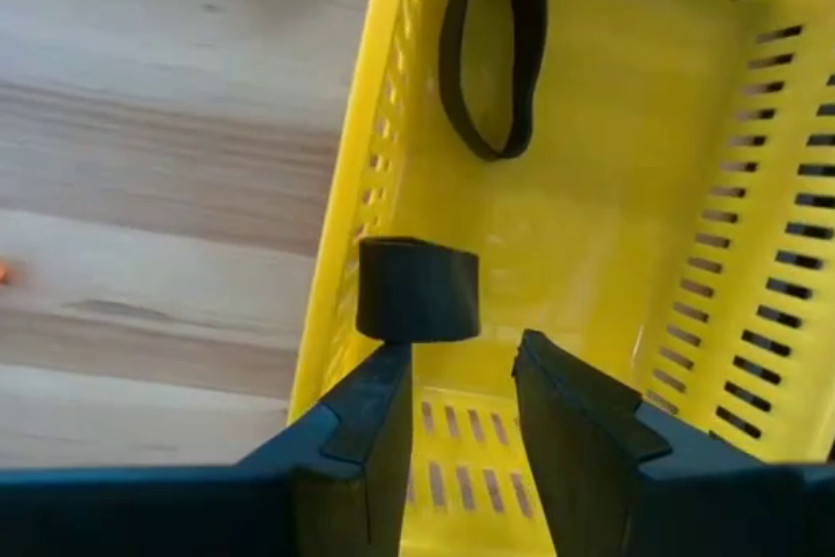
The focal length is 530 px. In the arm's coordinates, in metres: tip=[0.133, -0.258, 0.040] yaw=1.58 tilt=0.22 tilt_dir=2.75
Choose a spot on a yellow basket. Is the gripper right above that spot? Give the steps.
Yellow basket: at (670, 217)
Where the gripper would land: (444, 302)
Offset right in the image ≈ 0.068 m
Offset up in the image ≈ 0.025 m
Image right, in the arm's axes = (cos(yaw), sin(yaw)) = (cos(1.58), sin(1.58)) = (-0.009, 1.000)
Image up, in the arm's axes = (-sin(yaw), cos(yaw)) = (-1.000, -0.009)
Move = offset right × image right + offset up × image up = 0.068 × (-0.009, 1.000) + 0.025 × (-1.000, -0.009) = (-0.026, 0.068) m
Target = tip + move = (0.133, -0.258) + (-0.026, 0.068) = (0.107, -0.190) m
Length of the move = √((-0.026)² + 0.068²) = 0.073 m
Lined up (within 0.02 m)? 0.073 ≥ 0.02, so no
